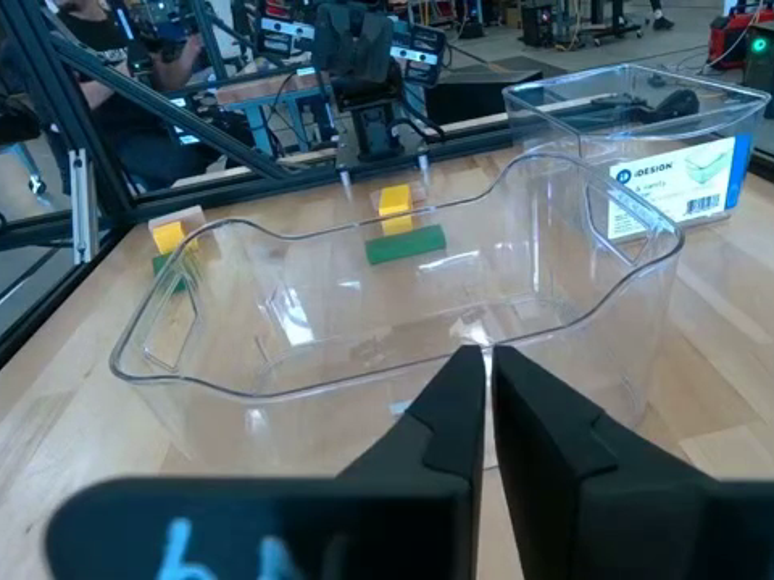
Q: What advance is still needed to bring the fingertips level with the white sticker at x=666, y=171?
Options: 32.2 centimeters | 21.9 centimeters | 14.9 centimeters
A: 32.2 centimeters
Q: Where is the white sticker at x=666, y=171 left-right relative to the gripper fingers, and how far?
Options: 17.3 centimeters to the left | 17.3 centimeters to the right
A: 17.3 centimeters to the right
